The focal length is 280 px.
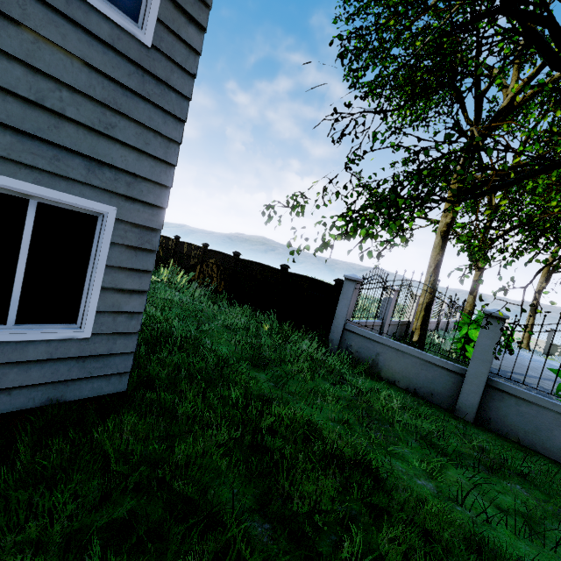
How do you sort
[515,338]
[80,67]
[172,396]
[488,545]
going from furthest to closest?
1. [515,338]
2. [172,396]
3. [488,545]
4. [80,67]

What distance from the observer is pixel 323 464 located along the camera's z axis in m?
3.21

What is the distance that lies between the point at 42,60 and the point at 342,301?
7.18 metres

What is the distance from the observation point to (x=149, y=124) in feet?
9.58

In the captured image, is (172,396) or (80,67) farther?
(172,396)

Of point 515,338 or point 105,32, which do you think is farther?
point 515,338

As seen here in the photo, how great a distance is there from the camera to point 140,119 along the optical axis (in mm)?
2852

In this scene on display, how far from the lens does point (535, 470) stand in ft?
13.2

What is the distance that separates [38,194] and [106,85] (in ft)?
3.86

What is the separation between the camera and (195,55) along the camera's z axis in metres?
3.11

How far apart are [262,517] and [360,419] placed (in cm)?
250

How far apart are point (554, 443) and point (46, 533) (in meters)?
7.34

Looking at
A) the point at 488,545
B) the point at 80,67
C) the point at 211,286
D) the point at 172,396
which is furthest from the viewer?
the point at 211,286

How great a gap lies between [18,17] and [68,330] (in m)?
2.59

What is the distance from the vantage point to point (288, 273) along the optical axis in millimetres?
9344

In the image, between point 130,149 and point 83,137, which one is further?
point 130,149

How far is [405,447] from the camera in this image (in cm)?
413

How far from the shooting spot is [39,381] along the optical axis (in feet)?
9.00

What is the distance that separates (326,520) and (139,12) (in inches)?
200

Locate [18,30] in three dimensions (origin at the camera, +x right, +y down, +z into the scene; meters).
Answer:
(-1.99, -1.90, 2.13)

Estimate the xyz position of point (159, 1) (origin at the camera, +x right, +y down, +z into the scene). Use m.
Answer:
(-1.17, -2.72, 2.73)

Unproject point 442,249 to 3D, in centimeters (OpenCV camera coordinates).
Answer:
(665, -128, 1153)

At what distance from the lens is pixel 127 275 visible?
3.12 m
